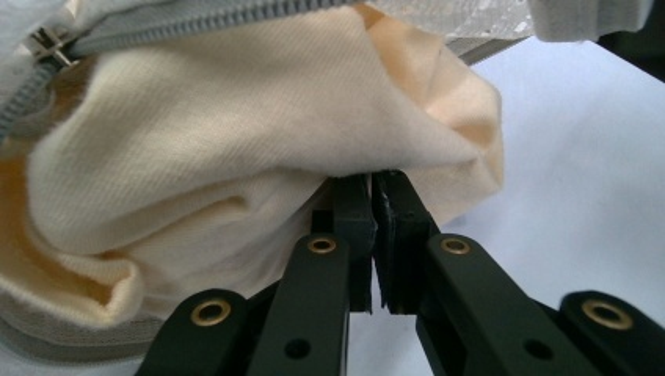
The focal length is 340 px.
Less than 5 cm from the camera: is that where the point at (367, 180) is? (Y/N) N
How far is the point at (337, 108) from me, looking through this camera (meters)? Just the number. 0.084
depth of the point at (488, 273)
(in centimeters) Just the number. 6.4
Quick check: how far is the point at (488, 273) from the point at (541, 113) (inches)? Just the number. 8.2
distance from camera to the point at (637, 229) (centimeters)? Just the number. 19.3
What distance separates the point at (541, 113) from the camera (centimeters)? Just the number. 22.6
